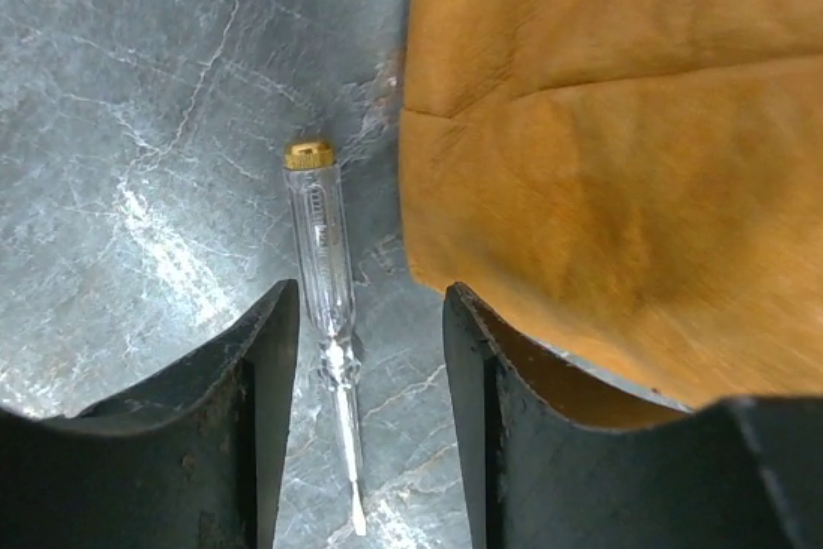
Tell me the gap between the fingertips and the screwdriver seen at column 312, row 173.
35 millimeters.
